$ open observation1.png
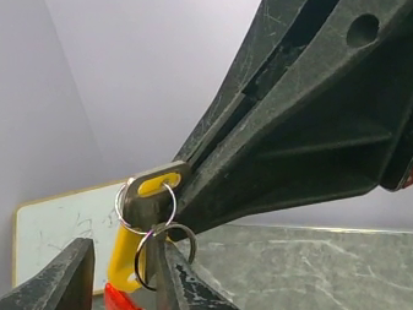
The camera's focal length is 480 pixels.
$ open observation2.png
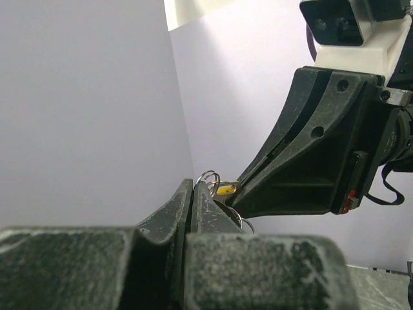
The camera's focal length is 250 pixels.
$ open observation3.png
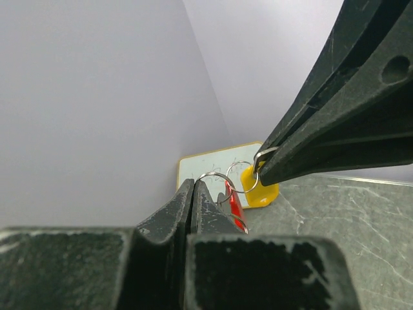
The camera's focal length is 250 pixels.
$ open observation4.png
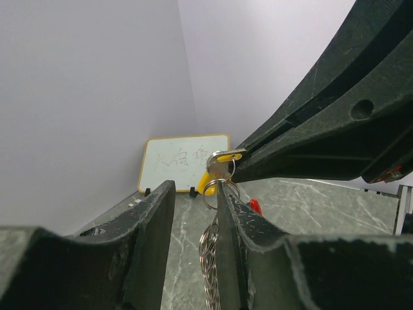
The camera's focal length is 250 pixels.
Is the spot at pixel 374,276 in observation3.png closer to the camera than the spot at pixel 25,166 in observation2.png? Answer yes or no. yes
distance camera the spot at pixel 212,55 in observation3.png 84.8 centimetres
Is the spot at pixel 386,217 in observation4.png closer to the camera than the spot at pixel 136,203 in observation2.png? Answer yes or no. yes
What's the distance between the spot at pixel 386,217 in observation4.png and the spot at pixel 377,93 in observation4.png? 62.8 centimetres
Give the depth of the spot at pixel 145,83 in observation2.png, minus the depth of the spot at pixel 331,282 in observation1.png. 19.8 centimetres
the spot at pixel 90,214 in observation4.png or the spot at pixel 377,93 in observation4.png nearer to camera the spot at pixel 377,93 in observation4.png
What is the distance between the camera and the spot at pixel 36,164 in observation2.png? 64.6 centimetres
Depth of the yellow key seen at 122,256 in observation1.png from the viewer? 14.7 centimetres
